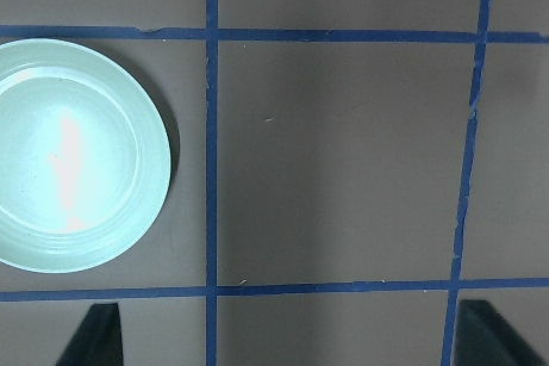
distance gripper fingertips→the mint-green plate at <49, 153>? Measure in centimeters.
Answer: Around 37.1 cm, I'd say.
